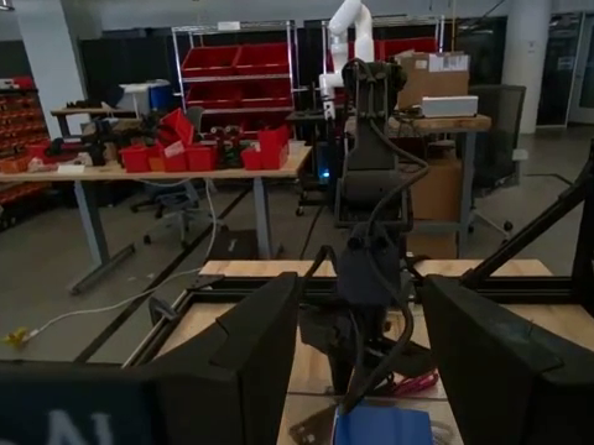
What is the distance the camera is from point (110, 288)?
9.335 feet

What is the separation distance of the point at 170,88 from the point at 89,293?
2664 mm

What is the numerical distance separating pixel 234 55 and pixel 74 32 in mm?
2053

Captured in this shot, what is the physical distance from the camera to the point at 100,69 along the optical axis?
492.5 cm

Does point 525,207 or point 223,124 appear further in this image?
point 223,124

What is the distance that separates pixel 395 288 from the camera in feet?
1.178

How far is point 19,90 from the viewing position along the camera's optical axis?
4508 mm

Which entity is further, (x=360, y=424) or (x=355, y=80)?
(x=355, y=80)

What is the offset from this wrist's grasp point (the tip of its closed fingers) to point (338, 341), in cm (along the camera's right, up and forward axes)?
(2.3, -10.1, 29.5)

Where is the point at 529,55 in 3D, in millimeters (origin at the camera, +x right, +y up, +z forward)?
(2926, 2118, 4796)

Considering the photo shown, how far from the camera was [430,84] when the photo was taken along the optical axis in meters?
2.388

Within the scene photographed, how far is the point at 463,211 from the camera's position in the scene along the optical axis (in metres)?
2.259

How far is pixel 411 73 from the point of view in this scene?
2437mm

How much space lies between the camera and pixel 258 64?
435.8 centimetres

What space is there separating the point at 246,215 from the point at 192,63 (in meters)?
1.962

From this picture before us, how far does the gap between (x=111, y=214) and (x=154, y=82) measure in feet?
5.105

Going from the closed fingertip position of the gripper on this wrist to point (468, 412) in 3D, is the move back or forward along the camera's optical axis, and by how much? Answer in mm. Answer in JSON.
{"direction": "back", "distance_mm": 30}

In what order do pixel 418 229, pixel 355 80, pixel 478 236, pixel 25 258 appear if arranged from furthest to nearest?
pixel 25 258 → pixel 478 236 → pixel 418 229 → pixel 355 80

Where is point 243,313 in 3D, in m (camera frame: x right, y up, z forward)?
(-0.010, -0.018, 0.080)

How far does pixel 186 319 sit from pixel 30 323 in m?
2.261

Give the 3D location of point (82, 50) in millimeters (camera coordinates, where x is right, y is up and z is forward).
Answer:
(-2501, 2023, 4908)

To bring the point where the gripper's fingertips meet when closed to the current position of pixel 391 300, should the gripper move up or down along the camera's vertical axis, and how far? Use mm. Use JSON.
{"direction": "down", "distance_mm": 52}

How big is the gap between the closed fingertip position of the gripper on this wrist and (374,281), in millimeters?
263

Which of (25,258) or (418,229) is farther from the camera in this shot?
(25,258)

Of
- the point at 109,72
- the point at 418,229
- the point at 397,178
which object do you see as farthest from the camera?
the point at 109,72

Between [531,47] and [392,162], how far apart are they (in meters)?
5.577

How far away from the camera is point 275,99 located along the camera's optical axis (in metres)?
4.377
